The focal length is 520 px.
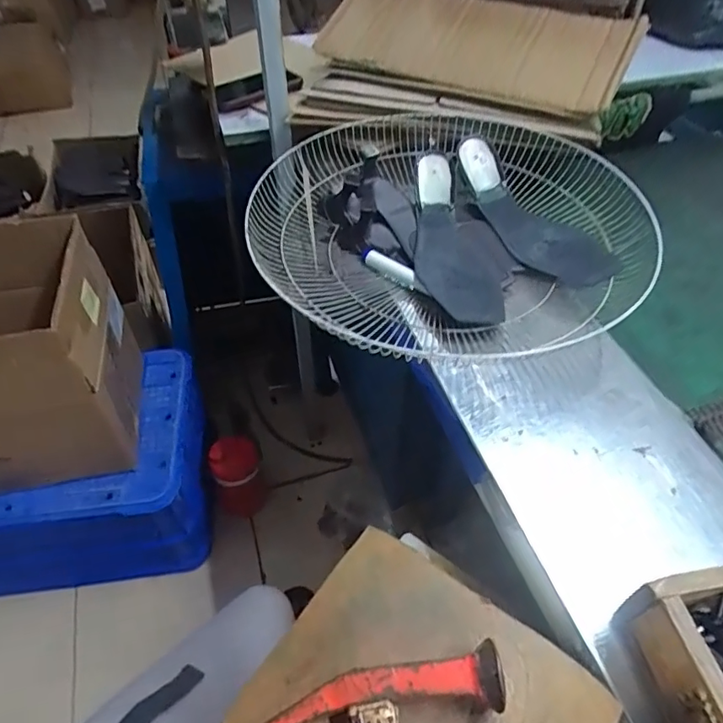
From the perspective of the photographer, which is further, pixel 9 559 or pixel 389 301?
pixel 9 559

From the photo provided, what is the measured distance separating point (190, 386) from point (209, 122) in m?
0.586

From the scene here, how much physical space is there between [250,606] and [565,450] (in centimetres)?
42.0

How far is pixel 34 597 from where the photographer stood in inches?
45.49

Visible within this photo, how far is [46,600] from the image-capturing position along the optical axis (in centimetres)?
116.1

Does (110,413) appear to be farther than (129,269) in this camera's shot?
No

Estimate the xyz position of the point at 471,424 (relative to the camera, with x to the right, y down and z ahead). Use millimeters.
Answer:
(100, 57, 477)

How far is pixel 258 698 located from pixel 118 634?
3.507ft

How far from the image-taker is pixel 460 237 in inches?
24.53

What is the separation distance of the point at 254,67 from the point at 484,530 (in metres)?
0.949

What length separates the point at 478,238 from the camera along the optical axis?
0.622 metres

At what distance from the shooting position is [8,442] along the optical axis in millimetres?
848

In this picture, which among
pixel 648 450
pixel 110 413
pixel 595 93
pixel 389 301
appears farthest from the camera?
pixel 110 413

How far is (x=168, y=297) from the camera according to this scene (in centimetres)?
164.4

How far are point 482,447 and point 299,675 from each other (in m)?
0.238

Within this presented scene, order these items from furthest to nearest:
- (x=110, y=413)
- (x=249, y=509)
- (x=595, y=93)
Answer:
(x=249, y=509), (x=110, y=413), (x=595, y=93)

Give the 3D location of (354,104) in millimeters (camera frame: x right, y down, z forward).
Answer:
(-9, -332, 680)

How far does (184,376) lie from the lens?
117.4cm

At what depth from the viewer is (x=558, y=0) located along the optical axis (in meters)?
0.716

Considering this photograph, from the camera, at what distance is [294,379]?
144.1 centimetres

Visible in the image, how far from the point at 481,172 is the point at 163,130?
0.595 m

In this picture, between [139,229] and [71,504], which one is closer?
[71,504]

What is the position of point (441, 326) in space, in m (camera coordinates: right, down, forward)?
(0.083, -0.036, 0.541)
